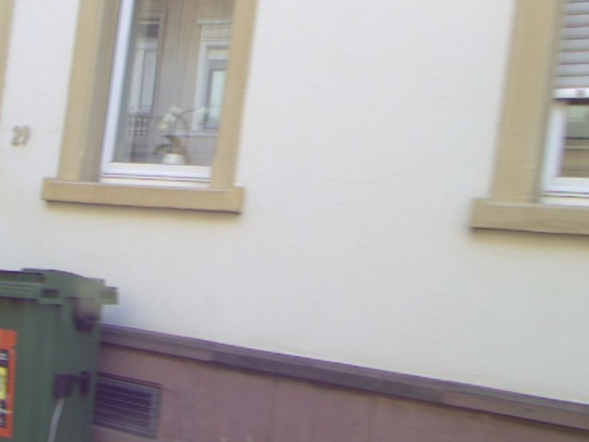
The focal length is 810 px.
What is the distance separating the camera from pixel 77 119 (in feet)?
17.7

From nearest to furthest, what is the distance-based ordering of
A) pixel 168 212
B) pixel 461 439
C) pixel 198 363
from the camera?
pixel 461 439
pixel 198 363
pixel 168 212

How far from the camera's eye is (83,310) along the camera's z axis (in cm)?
440

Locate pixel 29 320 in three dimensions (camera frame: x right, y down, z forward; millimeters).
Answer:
(-1429, 516, 4185)

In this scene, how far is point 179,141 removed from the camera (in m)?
5.60

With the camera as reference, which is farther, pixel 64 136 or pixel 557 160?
pixel 64 136

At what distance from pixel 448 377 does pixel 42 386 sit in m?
2.15

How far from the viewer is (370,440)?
13.8 ft

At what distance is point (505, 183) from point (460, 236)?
33 centimetres

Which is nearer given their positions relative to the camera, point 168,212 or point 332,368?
point 332,368

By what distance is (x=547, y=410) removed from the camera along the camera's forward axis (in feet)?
12.7

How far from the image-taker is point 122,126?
567cm

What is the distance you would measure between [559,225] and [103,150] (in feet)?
9.79

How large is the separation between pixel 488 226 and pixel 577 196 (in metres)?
0.49

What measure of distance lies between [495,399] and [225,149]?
6.76 feet

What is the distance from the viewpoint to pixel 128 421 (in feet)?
16.3

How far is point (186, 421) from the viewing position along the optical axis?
469 centimetres

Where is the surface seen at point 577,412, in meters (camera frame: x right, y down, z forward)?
(1.29, 0.86, 3.84)

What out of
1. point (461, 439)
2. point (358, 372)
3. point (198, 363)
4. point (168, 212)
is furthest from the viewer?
point (168, 212)

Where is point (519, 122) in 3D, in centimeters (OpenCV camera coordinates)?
(108, -45, 421)

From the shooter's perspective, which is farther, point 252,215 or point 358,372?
point 252,215

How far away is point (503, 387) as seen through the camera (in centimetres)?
406

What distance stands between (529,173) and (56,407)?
273 centimetres
